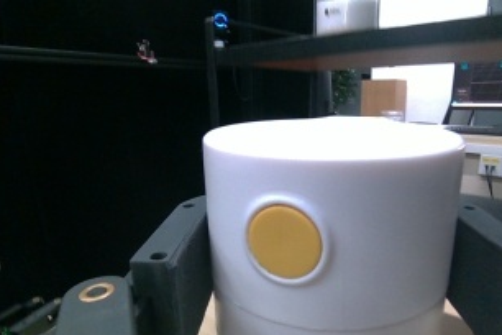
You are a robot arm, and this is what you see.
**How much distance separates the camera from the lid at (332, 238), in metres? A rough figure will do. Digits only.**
0.07

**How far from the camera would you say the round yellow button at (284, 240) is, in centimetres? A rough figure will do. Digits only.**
7

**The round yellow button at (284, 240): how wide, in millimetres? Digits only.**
14

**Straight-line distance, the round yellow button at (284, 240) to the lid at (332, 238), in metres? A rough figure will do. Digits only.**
0.01

